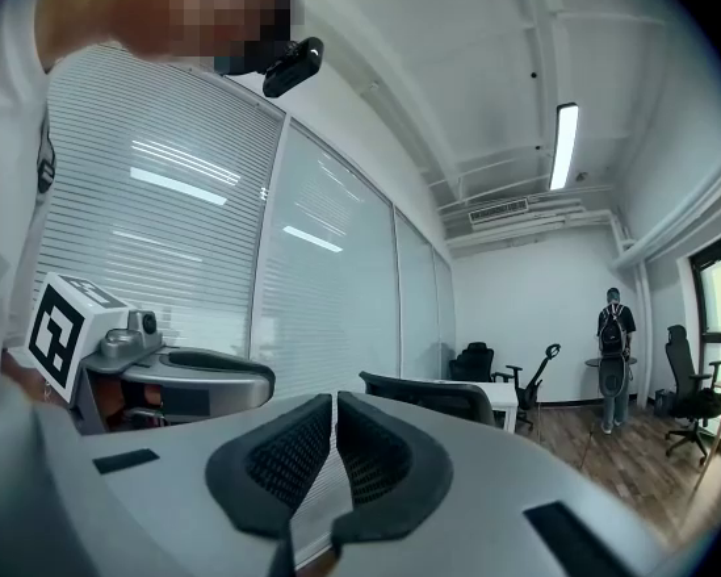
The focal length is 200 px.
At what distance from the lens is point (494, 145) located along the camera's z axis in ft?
5.63

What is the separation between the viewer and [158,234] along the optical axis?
36.6 cm

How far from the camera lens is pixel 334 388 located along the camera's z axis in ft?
2.63

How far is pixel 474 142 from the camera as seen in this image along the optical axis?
5.758 ft

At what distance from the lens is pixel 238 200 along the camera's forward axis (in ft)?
1.82

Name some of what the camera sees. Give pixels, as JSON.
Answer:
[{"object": "standing person", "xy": [616, 358]}, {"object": "chair", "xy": [431, 397]}]

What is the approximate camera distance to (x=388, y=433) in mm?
65

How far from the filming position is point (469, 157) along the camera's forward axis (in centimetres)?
195.7
